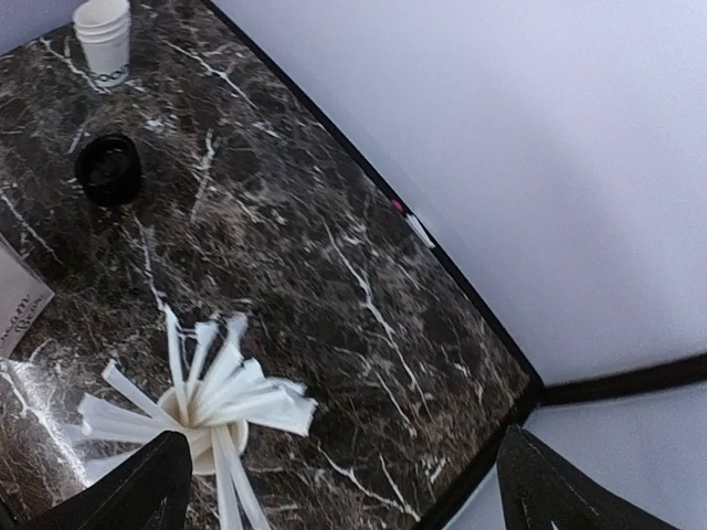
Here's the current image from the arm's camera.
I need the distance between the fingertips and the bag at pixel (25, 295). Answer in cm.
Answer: roughly 42.7 cm
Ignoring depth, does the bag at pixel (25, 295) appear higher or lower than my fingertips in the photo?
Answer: higher
